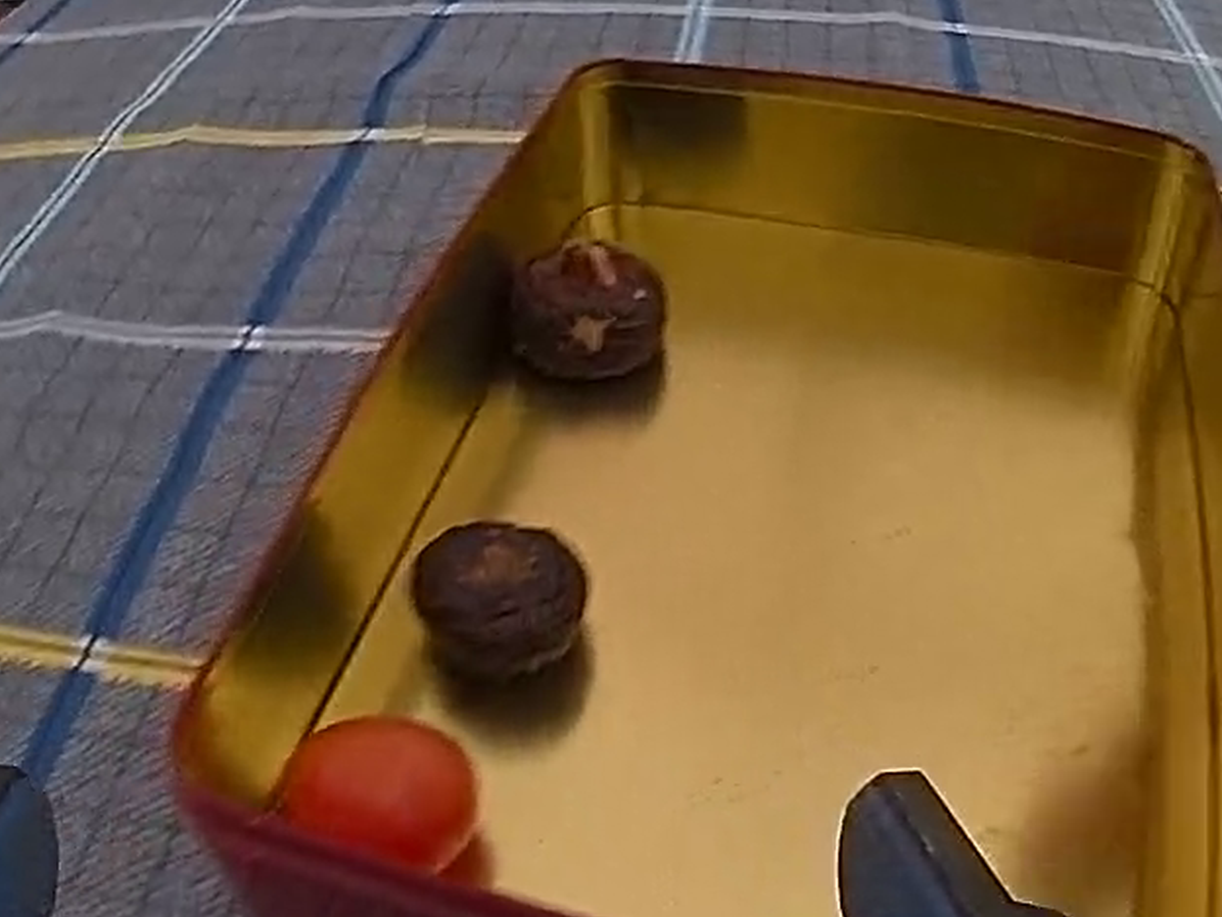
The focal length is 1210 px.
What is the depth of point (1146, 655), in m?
0.22
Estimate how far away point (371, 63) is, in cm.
44.4
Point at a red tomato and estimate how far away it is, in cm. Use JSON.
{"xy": [388, 788], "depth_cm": 19.1}
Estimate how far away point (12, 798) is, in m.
0.10
